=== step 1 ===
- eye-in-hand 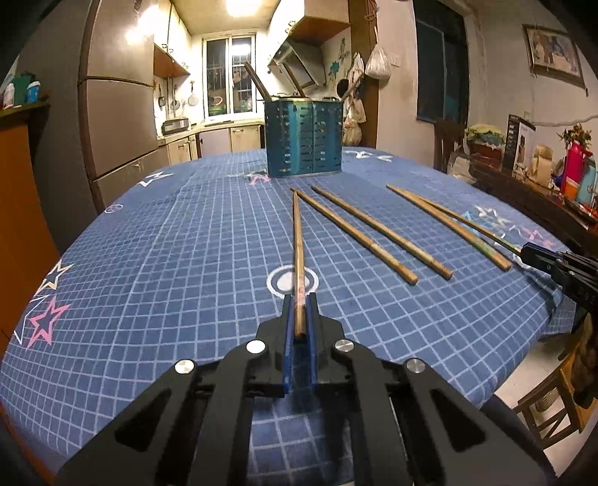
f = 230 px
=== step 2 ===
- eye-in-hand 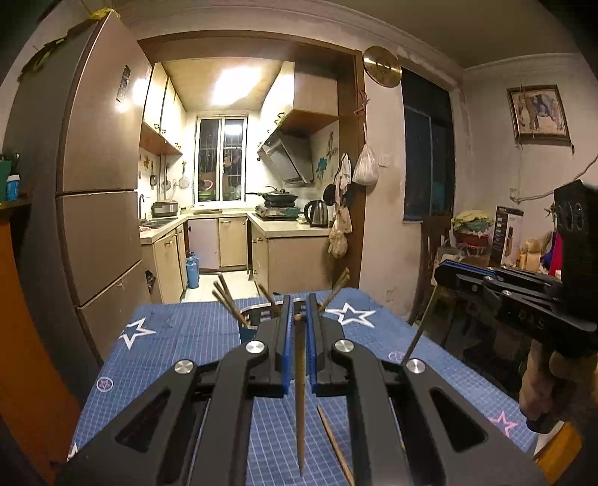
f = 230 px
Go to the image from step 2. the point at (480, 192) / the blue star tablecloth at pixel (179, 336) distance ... 247.8 cm
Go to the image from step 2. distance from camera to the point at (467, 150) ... 165.9 cm
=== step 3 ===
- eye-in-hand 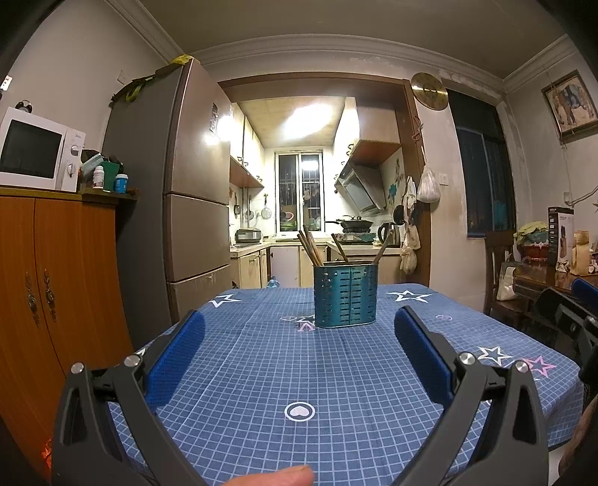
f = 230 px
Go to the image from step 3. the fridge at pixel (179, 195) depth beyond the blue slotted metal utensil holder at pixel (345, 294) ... 34.0 cm
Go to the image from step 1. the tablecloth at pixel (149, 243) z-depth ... 21.3 cm
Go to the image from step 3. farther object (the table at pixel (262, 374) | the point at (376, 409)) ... The table at pixel (262, 374)
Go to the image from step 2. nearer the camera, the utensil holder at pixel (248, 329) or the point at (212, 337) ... The utensil holder at pixel (248, 329)
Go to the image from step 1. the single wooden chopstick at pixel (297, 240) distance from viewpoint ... 19.6 cm
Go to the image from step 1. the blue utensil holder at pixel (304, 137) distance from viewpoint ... 36.2 cm
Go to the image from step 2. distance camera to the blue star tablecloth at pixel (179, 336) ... 48.6 cm
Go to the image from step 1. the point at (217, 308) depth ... 14.0 cm
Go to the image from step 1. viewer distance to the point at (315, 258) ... 18.6 cm
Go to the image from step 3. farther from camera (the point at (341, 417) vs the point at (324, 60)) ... The point at (324, 60)
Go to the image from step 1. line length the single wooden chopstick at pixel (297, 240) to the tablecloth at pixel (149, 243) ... 16.3 cm
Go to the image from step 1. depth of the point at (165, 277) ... 16.5 cm
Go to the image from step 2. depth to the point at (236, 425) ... 4.5 cm
